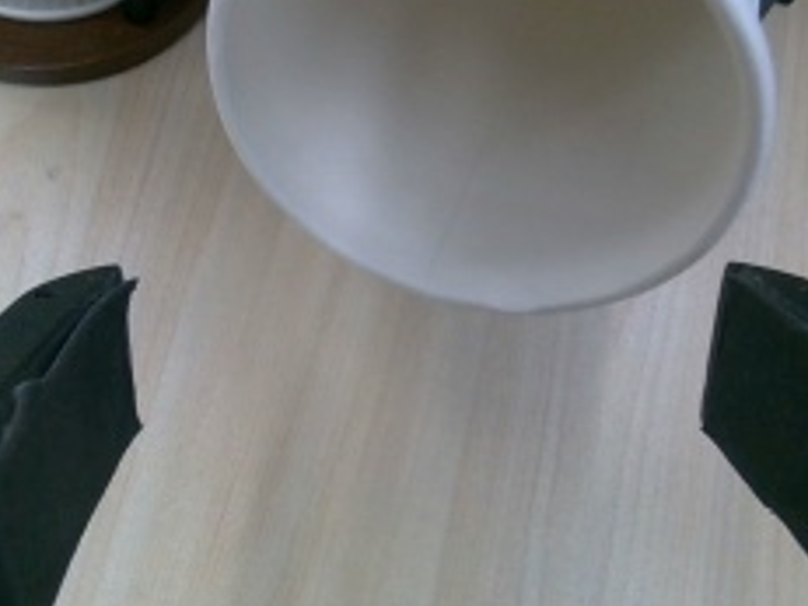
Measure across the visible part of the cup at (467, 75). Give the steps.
True span ≈ 6.8 cm
Endpoints: (211, 75), (771, 75)
Span in the image = 771 − 211 = 560 px
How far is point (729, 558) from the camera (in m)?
0.21
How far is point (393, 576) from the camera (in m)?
0.19
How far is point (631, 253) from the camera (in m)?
0.11
